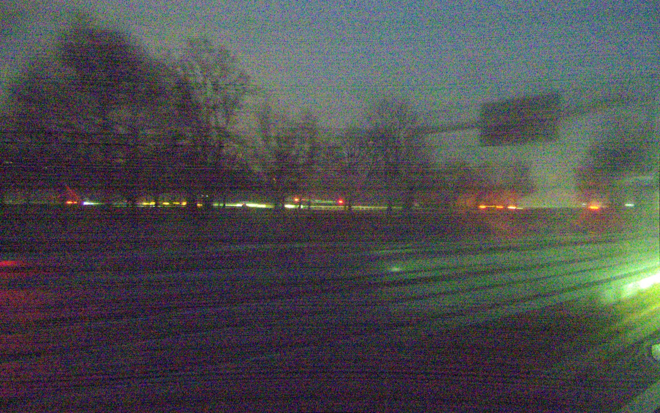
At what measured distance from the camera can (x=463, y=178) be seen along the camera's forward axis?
233ft

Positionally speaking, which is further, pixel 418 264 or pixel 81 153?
pixel 81 153

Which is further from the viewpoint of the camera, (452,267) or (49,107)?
(49,107)

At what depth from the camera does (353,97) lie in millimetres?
2270

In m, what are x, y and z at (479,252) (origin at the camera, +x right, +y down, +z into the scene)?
(1.35, 0.38, 3.11)

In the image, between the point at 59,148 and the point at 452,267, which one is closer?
the point at 452,267

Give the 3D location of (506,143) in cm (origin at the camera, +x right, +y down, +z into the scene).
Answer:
(988, -359, 1922)

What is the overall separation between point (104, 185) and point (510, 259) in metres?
21.9

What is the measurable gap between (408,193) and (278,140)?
1113 centimetres

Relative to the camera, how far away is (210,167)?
2895cm

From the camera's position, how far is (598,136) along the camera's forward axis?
55.2 m

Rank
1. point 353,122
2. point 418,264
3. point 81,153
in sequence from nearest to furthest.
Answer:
1. point 353,122
2. point 418,264
3. point 81,153

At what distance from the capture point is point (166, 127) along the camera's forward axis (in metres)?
19.3

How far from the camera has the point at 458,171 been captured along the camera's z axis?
7990 centimetres

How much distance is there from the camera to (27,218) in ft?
115

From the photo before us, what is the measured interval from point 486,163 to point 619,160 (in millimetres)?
25040

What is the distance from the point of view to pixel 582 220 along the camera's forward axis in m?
32.1

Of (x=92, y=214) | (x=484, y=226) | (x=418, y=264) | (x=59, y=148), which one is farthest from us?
(x=92, y=214)

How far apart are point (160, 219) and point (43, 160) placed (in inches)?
876

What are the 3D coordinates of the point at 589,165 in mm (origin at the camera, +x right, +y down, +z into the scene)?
(42097, -6834, 55474)

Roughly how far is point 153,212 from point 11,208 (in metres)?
21.6

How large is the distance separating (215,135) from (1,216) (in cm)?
2963

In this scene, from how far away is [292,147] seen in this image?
23424 mm
